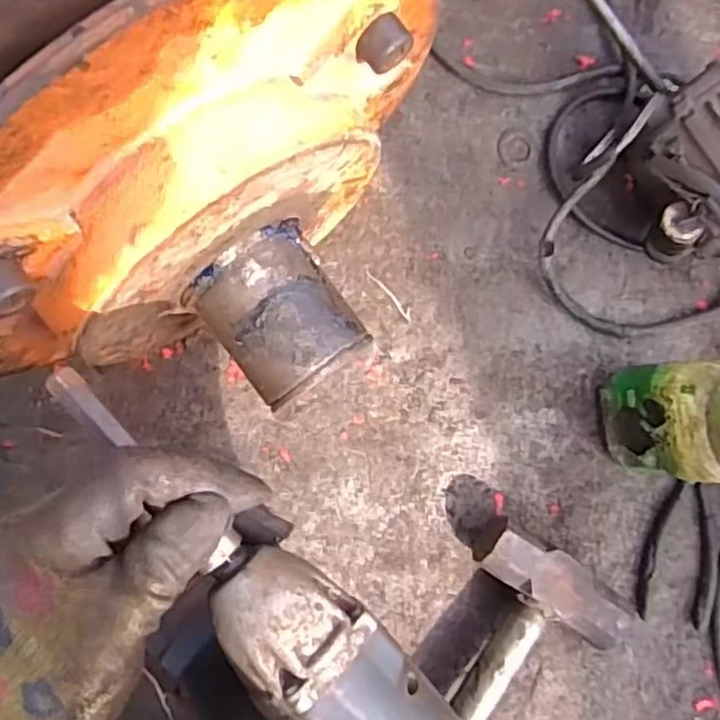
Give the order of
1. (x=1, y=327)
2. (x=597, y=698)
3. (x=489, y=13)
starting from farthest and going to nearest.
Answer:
(x=489, y=13) > (x=597, y=698) > (x=1, y=327)

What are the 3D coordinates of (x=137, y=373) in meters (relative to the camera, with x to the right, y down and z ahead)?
(-0.191, 0.012, 0.585)

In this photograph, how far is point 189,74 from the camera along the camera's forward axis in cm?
28.2

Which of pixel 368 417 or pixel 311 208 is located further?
pixel 368 417

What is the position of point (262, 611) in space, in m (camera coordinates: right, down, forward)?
(-0.037, 0.098, 0.260)

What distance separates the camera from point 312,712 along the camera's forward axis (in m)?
0.252

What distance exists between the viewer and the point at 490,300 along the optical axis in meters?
0.635

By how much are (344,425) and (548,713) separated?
12.22 inches

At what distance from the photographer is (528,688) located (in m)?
0.587

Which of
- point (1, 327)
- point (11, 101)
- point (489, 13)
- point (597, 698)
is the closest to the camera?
point (11, 101)

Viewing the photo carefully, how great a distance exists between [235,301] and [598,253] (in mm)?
411

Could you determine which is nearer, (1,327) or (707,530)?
(1,327)

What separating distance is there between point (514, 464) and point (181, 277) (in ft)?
1.232

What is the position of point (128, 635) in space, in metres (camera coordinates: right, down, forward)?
(-0.083, 0.099, 0.241)

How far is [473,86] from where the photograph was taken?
2.159ft

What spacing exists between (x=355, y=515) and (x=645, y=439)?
0.253 m

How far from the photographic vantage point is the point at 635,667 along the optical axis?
596 millimetres

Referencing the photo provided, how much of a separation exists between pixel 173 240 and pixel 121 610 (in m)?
0.158

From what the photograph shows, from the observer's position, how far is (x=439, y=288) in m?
0.629

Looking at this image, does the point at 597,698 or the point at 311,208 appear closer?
the point at 311,208

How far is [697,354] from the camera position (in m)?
0.660

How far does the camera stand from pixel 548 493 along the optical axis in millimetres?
620

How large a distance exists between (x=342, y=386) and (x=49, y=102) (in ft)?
1.289
